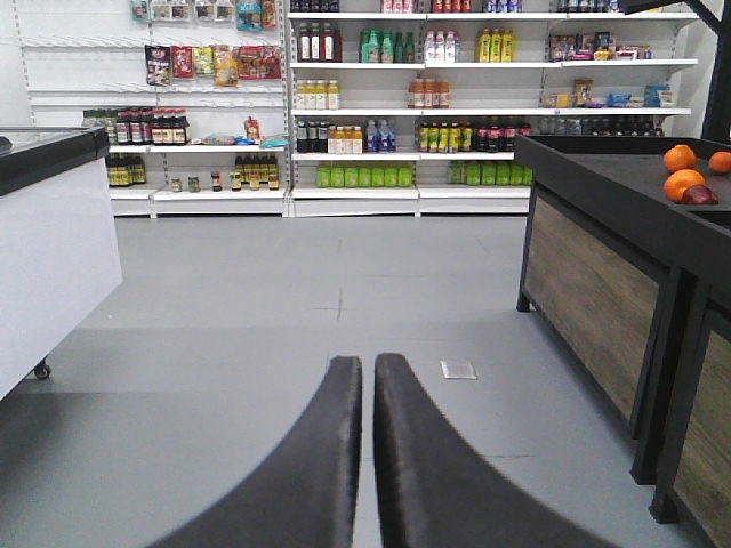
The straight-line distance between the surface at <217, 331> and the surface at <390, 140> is 2.13 m.
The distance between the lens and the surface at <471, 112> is 3.86 m.
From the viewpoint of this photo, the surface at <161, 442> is 1.61 m away.
